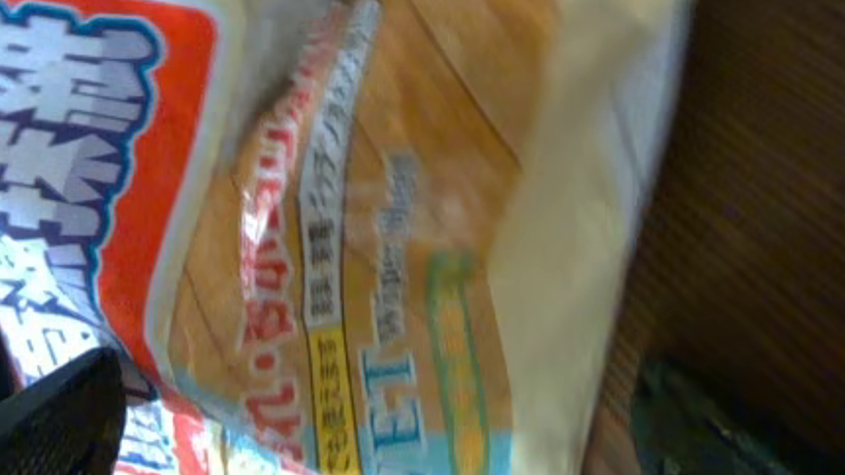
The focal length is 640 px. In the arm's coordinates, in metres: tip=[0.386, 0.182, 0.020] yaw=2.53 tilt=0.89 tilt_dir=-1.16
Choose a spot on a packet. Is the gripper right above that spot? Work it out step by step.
Packet: at (270, 16)
Spot straight below the gripper: (378, 382)
Gap right in the image ≈ -0.005 m
Gap up in the image ≈ 0.053 m
Image right, in the arm's axes = (cos(yaw), sin(yaw)) = (cos(2.53), sin(2.53)) = (-0.819, 0.574)
Image up, in the arm's axes = (-sin(yaw), cos(yaw)) = (-0.574, -0.819)
Move = gap right * image right + gap up * image up = -0.005 * (-0.819, 0.574) + 0.053 * (-0.574, -0.819) = (-0.026, -0.046) m
Target = tip + move = (0.386, 0.182) + (-0.026, -0.046) = (0.360, 0.136) m
Distance to move = sqrt((-0.026)^2 + (-0.046)^2) = 0.053 m
Lined up (within 0.02 m)? 0.053 >= 0.02, so no
